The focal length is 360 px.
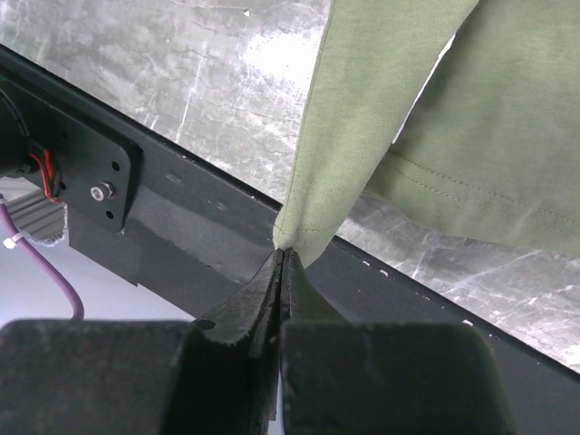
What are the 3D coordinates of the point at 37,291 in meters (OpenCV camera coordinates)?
(-0.250, 0.073, 0.339)

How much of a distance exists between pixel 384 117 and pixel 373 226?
62 millimetres

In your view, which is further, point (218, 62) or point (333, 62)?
point (218, 62)

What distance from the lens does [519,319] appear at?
182 millimetres

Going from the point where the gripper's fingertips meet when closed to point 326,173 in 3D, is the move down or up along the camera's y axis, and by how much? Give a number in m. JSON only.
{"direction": "up", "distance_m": 0.035}

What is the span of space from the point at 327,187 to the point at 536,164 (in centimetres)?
8.9

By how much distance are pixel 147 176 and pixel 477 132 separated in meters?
0.186

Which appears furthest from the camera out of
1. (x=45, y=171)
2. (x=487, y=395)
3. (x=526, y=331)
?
(x=45, y=171)

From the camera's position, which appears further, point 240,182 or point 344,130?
point 240,182

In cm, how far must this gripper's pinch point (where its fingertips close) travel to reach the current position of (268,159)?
6.5

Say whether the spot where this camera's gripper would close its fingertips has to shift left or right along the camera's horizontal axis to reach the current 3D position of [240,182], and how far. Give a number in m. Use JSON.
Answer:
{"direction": "left", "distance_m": 0.027}

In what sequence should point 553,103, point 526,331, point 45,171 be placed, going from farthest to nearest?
point 45,171 → point 526,331 → point 553,103

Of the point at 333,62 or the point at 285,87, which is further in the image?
the point at 285,87

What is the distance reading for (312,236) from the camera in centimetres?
15.0

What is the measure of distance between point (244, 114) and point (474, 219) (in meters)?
0.124

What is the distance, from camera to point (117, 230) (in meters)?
0.245

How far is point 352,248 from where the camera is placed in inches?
7.82

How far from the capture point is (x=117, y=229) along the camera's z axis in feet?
0.804

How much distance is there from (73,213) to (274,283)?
0.222 metres

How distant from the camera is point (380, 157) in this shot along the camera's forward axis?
0.153m

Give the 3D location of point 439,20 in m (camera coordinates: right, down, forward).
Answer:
(0.054, -0.074, 0.133)

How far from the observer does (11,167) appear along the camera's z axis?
0.218 m

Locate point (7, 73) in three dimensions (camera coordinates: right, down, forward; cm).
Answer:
(-18.2, -8.9, 22.1)

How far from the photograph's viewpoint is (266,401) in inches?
2.78

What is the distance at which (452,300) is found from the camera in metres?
0.191

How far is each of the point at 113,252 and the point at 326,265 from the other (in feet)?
0.540

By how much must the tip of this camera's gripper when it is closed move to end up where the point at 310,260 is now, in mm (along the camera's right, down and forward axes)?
(11, 2, 13)
